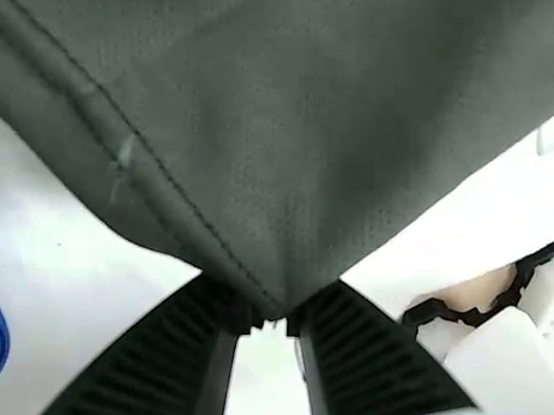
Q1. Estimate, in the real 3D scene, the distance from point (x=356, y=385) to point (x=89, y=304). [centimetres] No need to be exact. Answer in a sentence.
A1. It's about 12 cm.

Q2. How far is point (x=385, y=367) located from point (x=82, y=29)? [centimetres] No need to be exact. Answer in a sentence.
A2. I get 9 cm.

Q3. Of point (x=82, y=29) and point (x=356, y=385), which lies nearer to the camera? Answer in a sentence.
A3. That would be point (x=356, y=385).

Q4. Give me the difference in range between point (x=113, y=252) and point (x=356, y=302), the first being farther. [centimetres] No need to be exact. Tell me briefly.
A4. 6 cm, approximately.

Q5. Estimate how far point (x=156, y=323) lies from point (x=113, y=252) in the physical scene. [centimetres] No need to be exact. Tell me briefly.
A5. About 7 cm apart.

